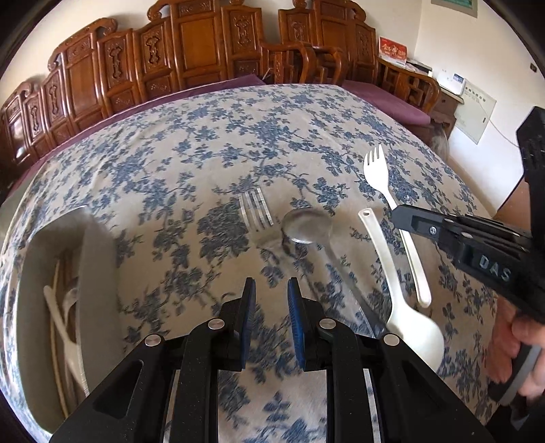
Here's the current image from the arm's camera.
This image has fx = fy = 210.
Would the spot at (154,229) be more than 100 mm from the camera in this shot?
yes
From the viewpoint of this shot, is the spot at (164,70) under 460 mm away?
no
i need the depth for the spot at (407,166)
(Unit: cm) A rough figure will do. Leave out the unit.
27
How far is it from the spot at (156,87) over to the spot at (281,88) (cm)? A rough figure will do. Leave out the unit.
81
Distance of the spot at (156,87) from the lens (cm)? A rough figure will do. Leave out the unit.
78
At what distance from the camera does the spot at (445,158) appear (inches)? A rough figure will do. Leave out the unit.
46
